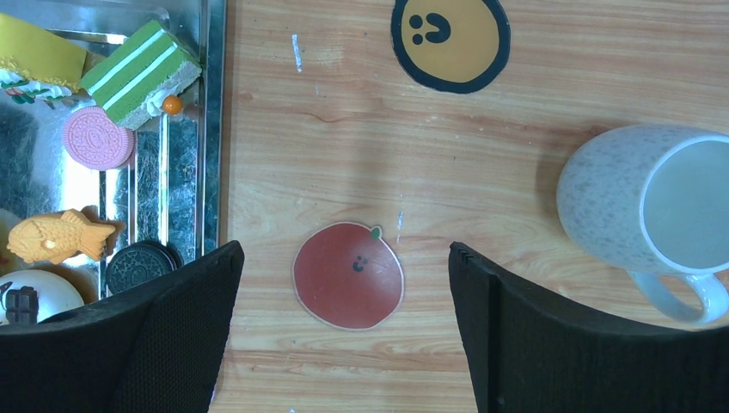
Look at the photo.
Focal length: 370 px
1. Find the depth of the surface at column 360, row 215. [cm] Just the number.
27.9
2. Can you tell if the surface at column 527, row 124 is more than 20 centimeters away from the camera?
yes
3. Tell me the distance from the viewpoint to the surface at column 448, row 300. [cm] Just the number.
29.1
4. What's the camera depth reading for the surface at column 354, row 280 (cm)? Just the number.
28.4
5. How far into the scene is the surface at column 574, row 104, counting from the camera (cm)? Just the number.
27.8
6. What depth does the camera see the surface at column 482, row 49 at (cm)? Just the number.
26.9
